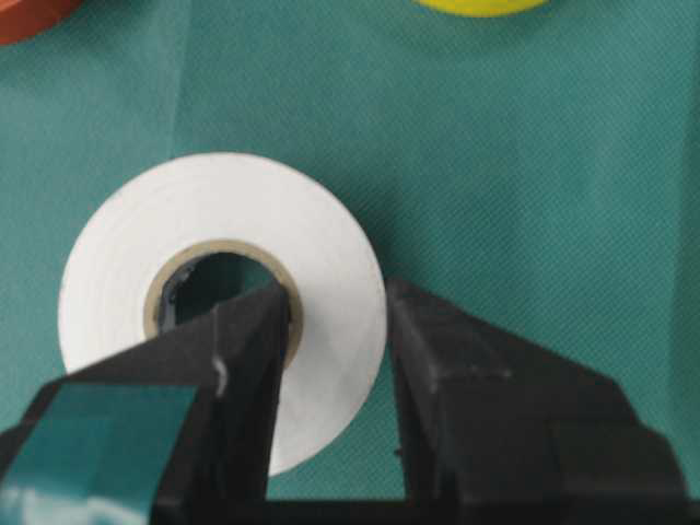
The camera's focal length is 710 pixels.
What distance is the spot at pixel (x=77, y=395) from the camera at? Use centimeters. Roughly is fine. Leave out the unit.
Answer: 8
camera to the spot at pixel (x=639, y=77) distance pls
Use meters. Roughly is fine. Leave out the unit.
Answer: 0.19
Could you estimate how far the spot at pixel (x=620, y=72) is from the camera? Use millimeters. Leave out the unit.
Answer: 188
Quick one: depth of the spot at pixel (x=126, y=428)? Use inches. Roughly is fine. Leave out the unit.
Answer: 3
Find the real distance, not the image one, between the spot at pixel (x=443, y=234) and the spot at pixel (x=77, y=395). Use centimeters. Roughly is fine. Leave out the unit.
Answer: 12
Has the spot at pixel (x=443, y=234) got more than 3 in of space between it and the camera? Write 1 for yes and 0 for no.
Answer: 1
